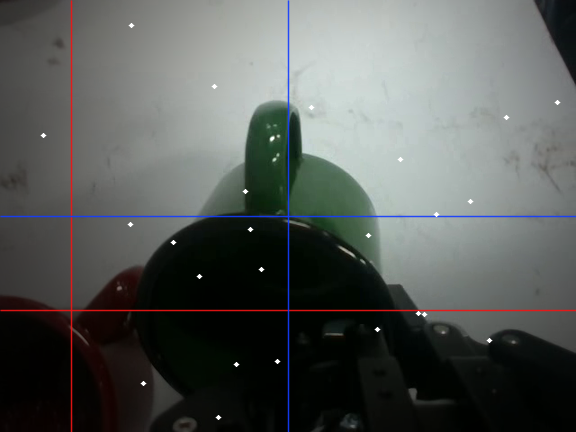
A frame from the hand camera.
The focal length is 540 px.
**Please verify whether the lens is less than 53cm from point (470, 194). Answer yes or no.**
Yes.

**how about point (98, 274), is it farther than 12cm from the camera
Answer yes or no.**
Yes.

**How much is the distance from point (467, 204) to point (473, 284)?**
Measured point to point, point (467, 204) and point (473, 284) are 4.5cm apart.

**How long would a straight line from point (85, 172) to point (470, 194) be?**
The segment joining point (85, 172) and point (470, 194) has a length of 21.9cm.

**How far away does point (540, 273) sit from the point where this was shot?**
From the viewpoint of this photo, point (540, 273) is 30.3cm away.

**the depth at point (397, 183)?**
Point (397, 183) is at a depth of 31.1cm.

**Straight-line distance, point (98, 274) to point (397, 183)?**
The actual distance between point (98, 274) and point (397, 183) is close to 17.5cm.

